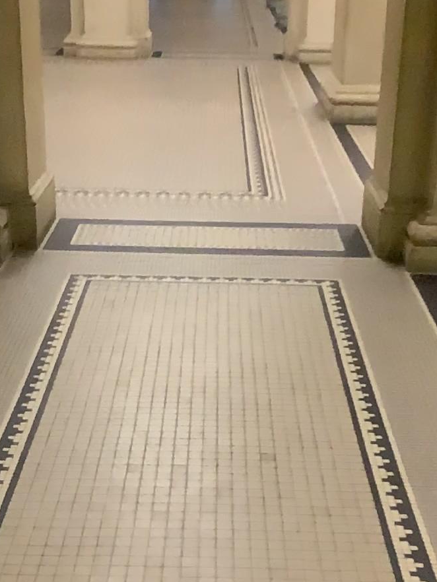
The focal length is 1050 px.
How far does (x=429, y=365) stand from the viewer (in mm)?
3849

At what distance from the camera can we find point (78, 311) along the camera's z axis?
4.28 m

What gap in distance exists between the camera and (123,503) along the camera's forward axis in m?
2.87

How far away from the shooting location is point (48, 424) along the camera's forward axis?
3313 mm

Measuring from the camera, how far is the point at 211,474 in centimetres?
304

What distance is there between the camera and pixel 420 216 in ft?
16.3

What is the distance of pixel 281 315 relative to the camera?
428 cm

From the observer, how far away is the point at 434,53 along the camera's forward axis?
15.5ft
